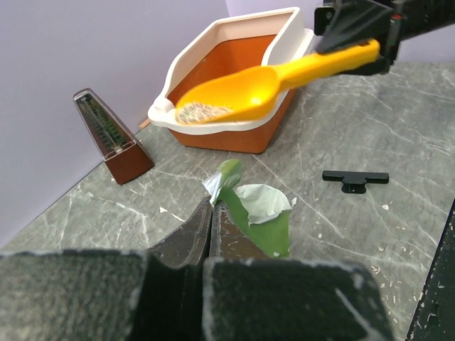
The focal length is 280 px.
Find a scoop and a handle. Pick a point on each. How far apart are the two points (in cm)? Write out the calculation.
Scoop: at (249, 91), depth: about 30.5 cm
Handle: at (296, 74), depth: about 29.4 cm
Gap in the image plane: about 5.1 cm
Depth gap = 30.5 - 29.4 = 1.1 cm
Distance = sqrt(gap in the image plane^2 + depth gap^2) = sqrt(5.1^2 + 1.1^2) = 5.2 cm
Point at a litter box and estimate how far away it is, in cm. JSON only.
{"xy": [236, 44], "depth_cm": 76.6}
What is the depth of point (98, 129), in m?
0.573
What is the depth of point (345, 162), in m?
0.491
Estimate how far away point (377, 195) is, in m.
0.427
